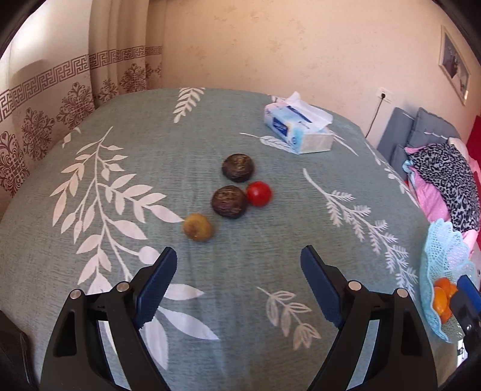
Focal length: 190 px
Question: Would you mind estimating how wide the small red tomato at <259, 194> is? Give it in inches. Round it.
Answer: about 1 in

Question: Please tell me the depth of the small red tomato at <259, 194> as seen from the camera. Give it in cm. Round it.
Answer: about 20 cm

